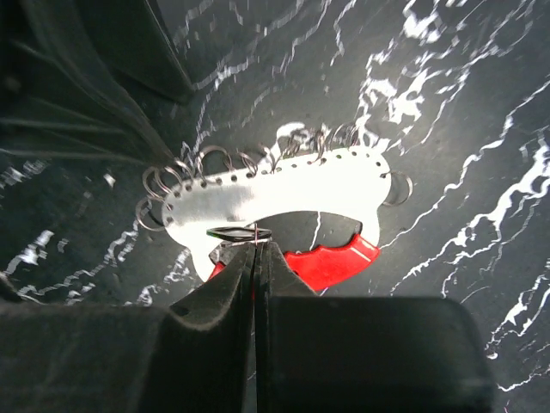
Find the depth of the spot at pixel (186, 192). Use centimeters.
22.0 centimeters, roughly.

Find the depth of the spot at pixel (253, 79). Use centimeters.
22.0 centimeters, roughly.

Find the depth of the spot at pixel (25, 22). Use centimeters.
10.6 centimeters, roughly.

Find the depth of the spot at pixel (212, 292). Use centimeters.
8.7 centimeters, roughly.

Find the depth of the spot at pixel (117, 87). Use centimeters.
13.6 centimeters, roughly.

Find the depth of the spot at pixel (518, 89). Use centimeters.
22.5 centimeters, roughly.

